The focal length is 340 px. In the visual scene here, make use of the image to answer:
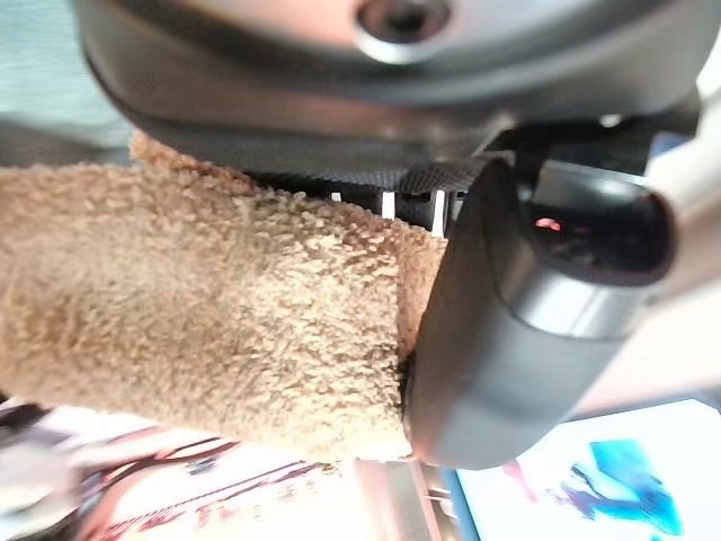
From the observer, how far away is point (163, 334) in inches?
3.39

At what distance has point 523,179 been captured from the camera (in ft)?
0.197

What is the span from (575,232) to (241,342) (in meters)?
0.078

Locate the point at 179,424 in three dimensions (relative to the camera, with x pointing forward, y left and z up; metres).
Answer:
(0.088, 0.051, -0.036)

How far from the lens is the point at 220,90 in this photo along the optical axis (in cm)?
5.2

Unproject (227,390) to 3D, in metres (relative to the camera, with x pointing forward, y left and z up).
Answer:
(0.086, 0.038, -0.027)

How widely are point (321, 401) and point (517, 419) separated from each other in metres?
0.047

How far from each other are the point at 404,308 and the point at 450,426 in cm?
3.1

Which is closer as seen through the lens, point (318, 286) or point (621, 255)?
point (621, 255)

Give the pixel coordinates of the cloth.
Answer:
(204, 304)

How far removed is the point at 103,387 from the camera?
0.084 metres

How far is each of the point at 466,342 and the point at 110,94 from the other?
80 millimetres

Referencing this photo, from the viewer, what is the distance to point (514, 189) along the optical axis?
6.0 cm

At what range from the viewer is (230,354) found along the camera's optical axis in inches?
3.40

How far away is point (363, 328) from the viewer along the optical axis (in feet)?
0.278

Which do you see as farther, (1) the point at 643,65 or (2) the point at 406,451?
(2) the point at 406,451

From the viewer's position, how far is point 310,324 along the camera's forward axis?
8.5 cm

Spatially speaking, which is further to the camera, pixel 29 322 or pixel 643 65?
pixel 29 322
